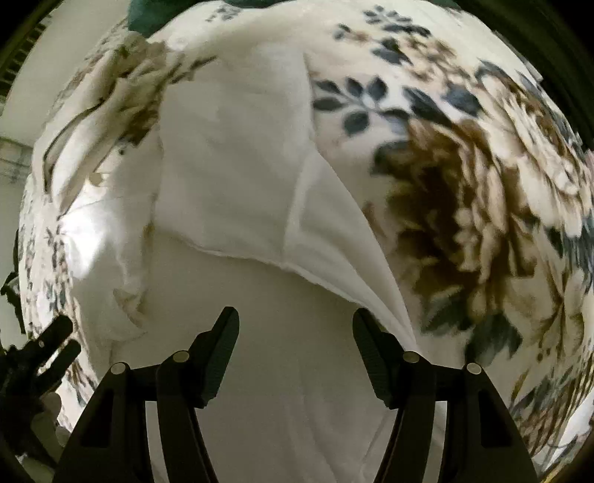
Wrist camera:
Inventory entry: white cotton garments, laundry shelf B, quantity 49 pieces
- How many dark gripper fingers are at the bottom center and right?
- Two
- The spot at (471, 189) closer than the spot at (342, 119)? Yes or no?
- Yes
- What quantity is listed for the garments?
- The listed quantity is 49 pieces.
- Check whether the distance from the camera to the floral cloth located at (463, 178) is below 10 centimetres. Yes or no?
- No
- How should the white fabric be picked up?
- Pinch a loose edge gently
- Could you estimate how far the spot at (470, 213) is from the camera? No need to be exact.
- Roughly 31 centimetres
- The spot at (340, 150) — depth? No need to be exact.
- Roughly 38 centimetres
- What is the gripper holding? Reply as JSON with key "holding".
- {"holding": null}
